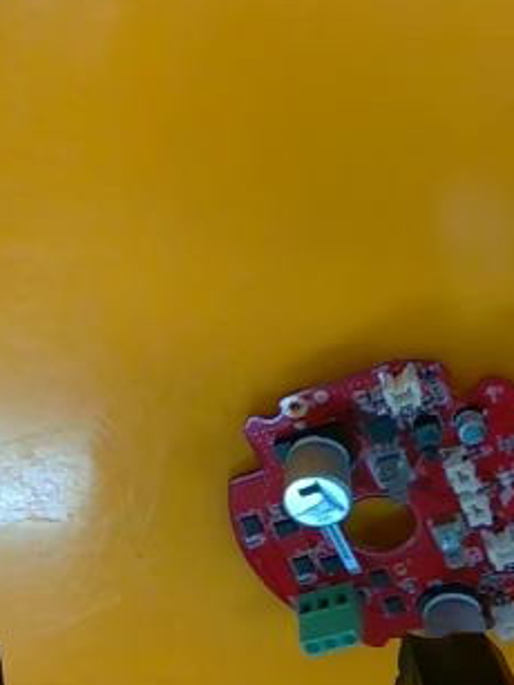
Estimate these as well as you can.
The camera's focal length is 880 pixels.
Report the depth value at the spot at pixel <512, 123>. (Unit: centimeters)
~19.3 cm.

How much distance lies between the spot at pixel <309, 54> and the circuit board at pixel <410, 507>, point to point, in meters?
~0.117 m.

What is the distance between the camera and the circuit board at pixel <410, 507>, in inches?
~9.1 in.

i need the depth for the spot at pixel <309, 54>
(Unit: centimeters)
~18.1 cm.

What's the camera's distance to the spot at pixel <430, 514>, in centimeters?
~23.0 cm.

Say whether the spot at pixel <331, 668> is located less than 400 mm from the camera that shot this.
Yes.

